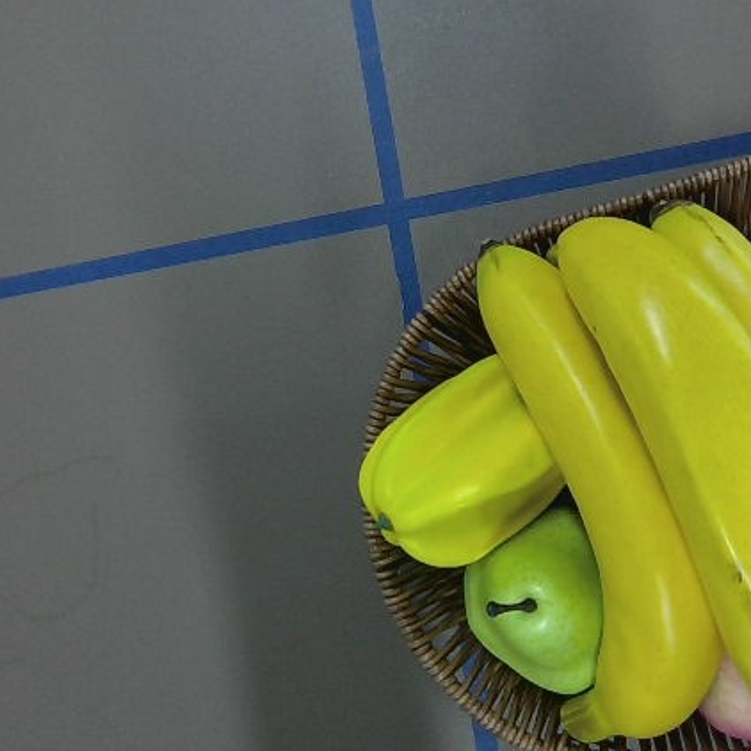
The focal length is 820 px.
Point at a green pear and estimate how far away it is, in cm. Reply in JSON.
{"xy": [541, 600], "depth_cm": 29.9}
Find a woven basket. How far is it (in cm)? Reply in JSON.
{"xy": [436, 342], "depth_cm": 35.4}
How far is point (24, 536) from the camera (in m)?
0.399
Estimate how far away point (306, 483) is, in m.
0.388
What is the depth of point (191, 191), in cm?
39.9
